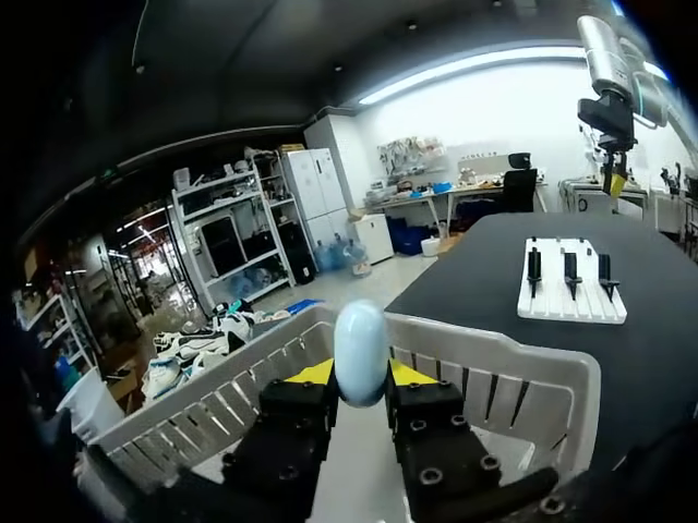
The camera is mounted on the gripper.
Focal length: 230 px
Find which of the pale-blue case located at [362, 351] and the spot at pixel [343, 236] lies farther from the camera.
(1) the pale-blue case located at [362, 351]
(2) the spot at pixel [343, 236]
2
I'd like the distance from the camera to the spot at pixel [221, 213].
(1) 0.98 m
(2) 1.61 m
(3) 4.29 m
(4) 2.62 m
4
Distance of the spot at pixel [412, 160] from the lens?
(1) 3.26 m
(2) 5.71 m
1
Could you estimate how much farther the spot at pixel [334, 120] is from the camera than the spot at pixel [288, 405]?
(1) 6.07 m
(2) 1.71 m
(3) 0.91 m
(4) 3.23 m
4
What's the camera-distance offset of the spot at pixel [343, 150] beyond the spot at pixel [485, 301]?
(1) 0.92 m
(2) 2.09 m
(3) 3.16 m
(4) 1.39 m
3
